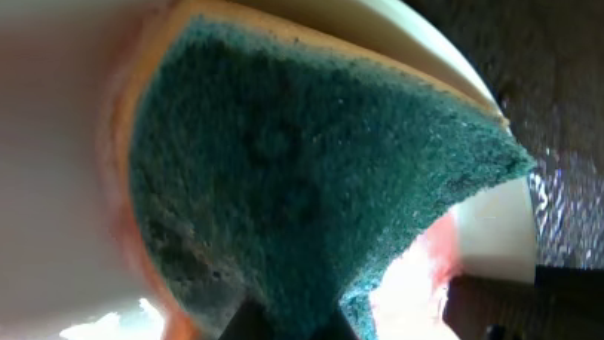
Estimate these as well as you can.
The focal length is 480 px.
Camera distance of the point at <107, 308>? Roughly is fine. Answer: It's roughly 10 centimeters from the lens.
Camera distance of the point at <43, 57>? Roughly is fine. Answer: It's roughly 8 centimeters from the lens.
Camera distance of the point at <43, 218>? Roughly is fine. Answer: It's roughly 9 centimeters from the lens.
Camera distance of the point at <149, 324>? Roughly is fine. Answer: It's roughly 11 centimeters from the lens.
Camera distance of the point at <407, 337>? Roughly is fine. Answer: It's roughly 14 centimeters from the lens.
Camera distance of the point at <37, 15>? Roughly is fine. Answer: It's roughly 8 centimeters from the lens.
